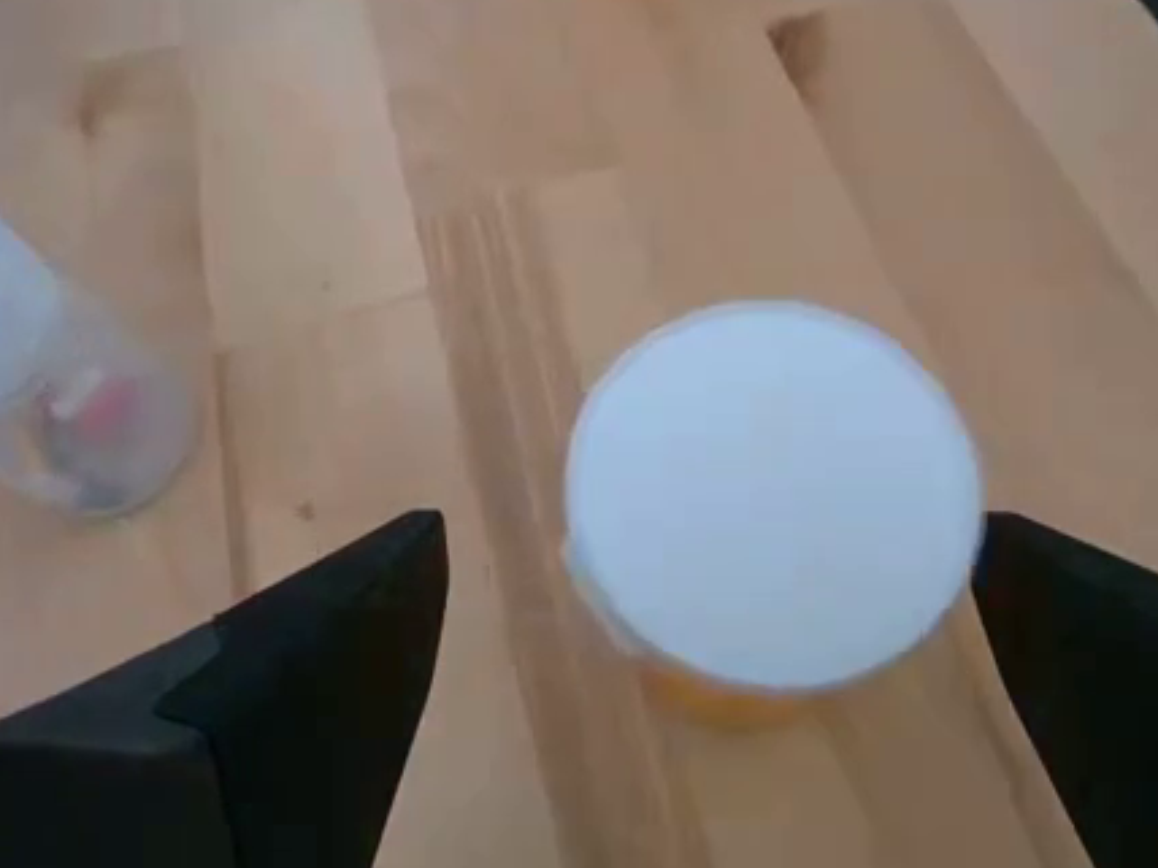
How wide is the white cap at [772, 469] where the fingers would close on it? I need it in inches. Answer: 1.7 in
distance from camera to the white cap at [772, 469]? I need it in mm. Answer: That's 93 mm.
